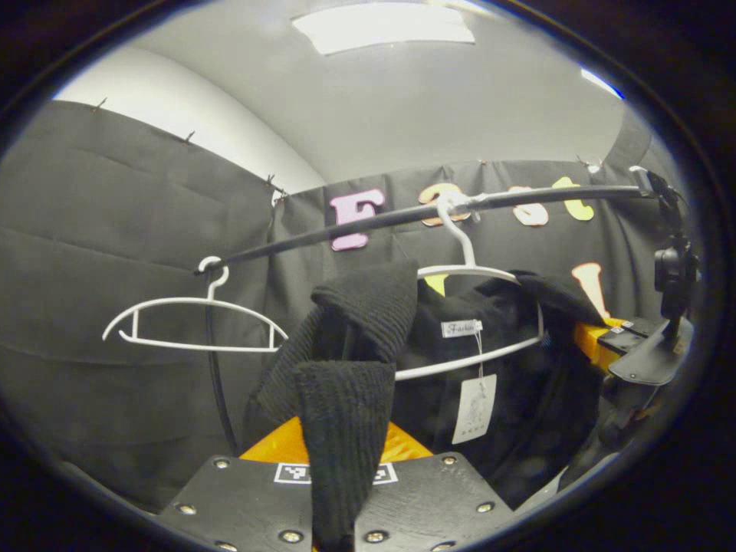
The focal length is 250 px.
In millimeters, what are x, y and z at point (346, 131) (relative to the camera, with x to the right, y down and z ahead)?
(-175, -1769, 2213)

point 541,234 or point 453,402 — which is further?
point 541,234

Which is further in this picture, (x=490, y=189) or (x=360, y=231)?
(x=490, y=189)

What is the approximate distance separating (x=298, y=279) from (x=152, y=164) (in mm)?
1014

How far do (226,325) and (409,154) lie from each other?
2.642 metres

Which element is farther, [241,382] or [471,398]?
[241,382]

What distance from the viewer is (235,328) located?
3.239 feet

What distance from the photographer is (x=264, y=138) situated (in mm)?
1861

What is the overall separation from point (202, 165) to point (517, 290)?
1.461m

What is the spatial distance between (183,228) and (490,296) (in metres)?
1.134

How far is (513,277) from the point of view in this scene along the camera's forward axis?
0.264m

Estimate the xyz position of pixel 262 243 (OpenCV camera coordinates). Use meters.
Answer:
(-0.605, -0.218, 1.312)

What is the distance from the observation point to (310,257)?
123.8 cm

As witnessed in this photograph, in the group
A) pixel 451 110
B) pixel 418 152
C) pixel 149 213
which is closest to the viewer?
pixel 149 213

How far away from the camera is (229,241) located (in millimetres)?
1080

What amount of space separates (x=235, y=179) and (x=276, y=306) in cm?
89.3

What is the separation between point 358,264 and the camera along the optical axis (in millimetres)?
1147

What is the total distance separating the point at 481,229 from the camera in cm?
91.4

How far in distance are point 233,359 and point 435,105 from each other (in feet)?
8.869

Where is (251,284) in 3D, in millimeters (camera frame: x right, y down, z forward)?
(-600, 47, 1168)

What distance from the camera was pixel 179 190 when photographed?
2.725 feet

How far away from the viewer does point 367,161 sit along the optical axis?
2.670 m

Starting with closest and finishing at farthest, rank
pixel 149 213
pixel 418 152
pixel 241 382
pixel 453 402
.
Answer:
pixel 453 402 → pixel 149 213 → pixel 241 382 → pixel 418 152
